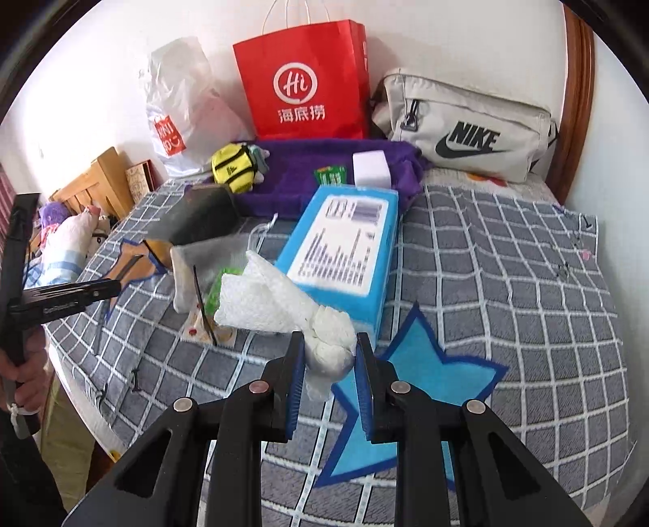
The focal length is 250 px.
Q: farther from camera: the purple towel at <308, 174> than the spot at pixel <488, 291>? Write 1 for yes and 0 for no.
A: 1
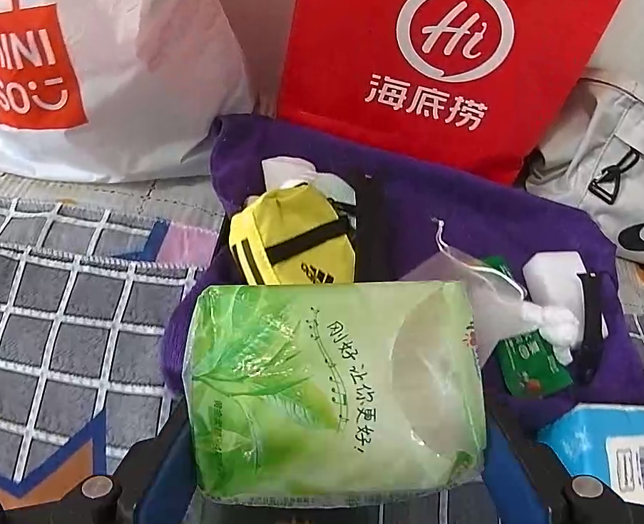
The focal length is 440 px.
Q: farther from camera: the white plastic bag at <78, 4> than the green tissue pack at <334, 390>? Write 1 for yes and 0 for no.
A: 1
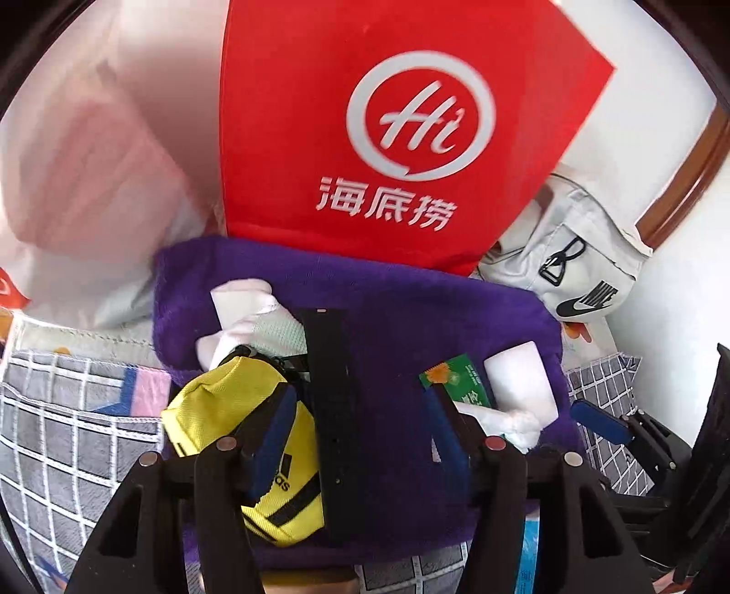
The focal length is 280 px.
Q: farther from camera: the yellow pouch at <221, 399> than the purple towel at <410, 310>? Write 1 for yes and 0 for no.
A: 0
